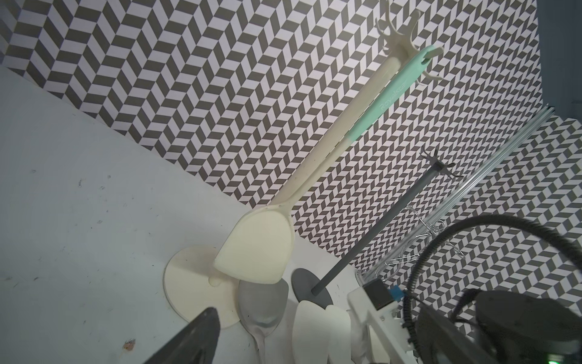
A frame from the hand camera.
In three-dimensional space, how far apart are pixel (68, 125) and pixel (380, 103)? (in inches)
19.5 in

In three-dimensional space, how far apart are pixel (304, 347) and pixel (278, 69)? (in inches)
20.9 in

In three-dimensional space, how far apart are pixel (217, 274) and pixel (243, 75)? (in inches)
15.2 in

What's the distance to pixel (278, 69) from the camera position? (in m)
0.457 m

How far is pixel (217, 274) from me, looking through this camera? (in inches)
13.7 in

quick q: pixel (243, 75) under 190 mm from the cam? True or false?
false

